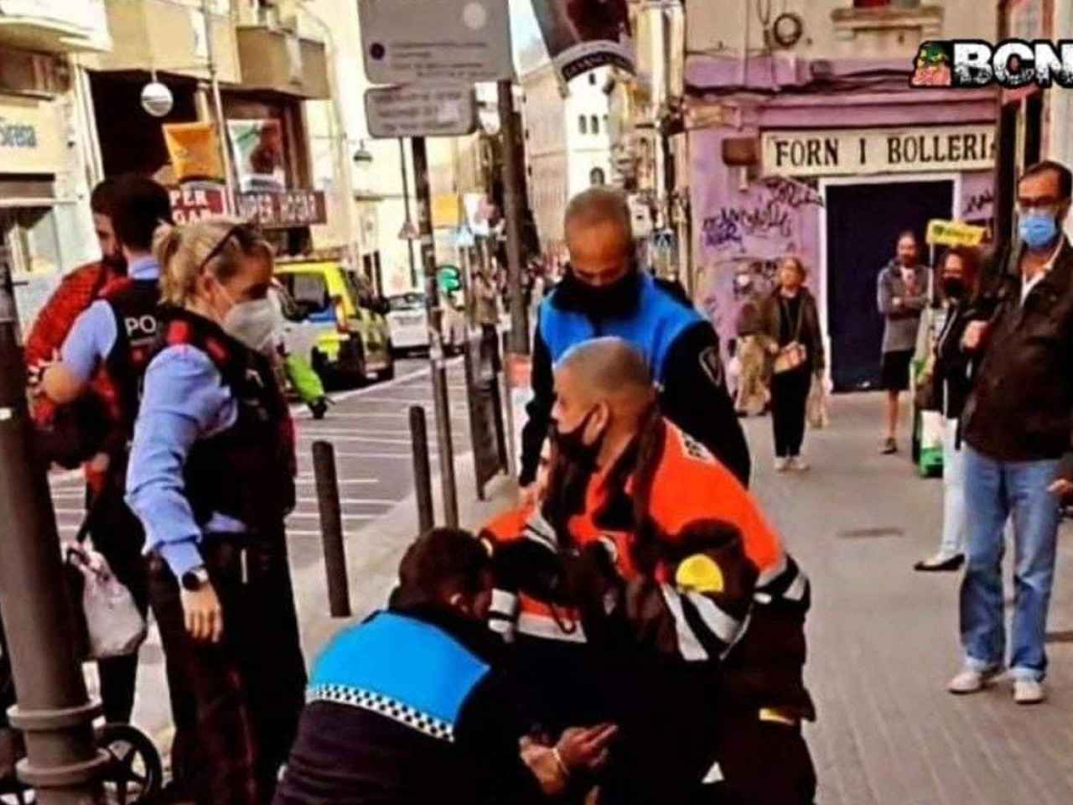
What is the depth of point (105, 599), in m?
3.760
